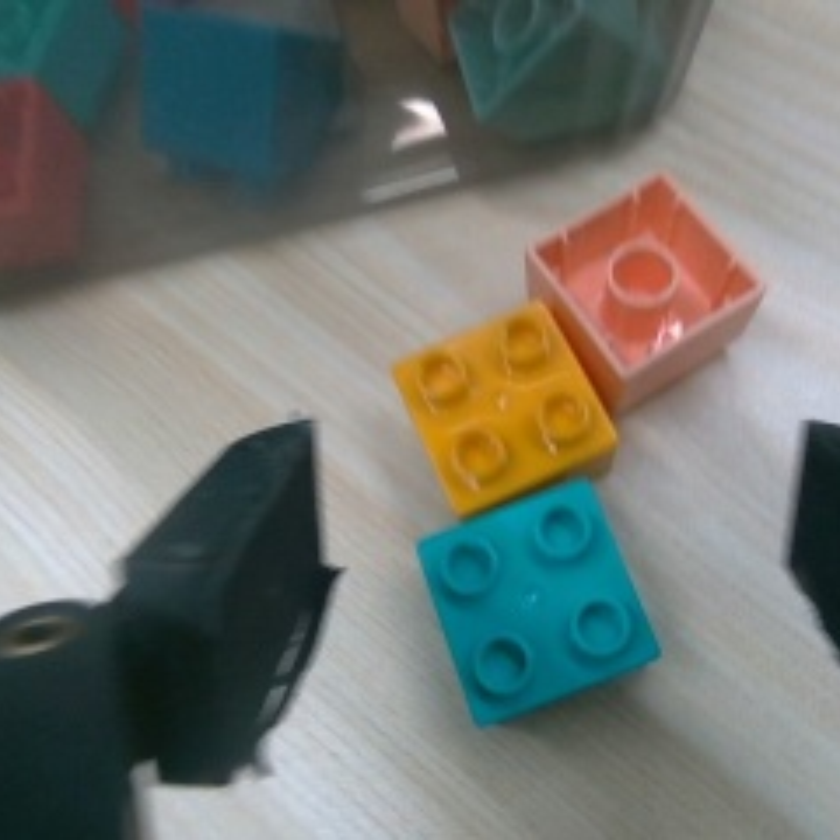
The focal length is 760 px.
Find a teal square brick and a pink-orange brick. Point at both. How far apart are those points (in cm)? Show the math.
Teal square brick: pixel (540, 617), depth ≈ 12.3 cm
Pink-orange brick: pixel (649, 292), depth ≈ 14.4 cm
Offset in the image plane ≈ 6.0 cm
Depth offset = 14.4 - 12.3 = 2.1 cm
Straight-line distance = √(offset in the image plane² + depth offset²) = √(6.0² + 2.1²) = 6.4 cm
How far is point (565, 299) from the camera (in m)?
0.14
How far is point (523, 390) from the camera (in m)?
0.14
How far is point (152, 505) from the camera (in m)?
0.15
